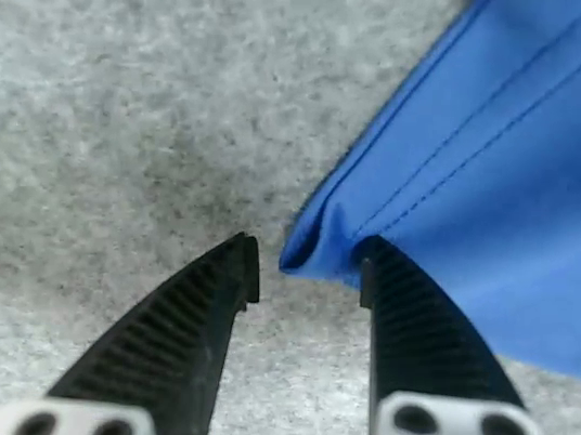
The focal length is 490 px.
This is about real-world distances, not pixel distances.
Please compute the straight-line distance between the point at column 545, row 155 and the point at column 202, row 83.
The actual distance between the point at column 545, row 155 and the point at column 202, row 83 is close to 7 centimeters.
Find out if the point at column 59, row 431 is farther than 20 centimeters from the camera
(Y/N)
N
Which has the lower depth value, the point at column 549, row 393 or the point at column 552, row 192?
The nearer to the camera, of the point at column 549, row 393 and the point at column 552, row 192, is the point at column 552, row 192.
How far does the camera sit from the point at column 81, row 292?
The range from the camera to the point at column 81, row 292 is 14 centimeters.
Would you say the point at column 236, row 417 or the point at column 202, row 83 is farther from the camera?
Depth comparison of the point at column 236, row 417 and the point at column 202, row 83: the farther is the point at column 236, row 417.
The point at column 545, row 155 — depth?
The camera's distance to the point at column 545, row 155 comes out to 10 centimeters.
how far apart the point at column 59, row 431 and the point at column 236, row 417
The direct distance between the point at column 59, row 431 and the point at column 236, row 417 works out to 12 centimeters.
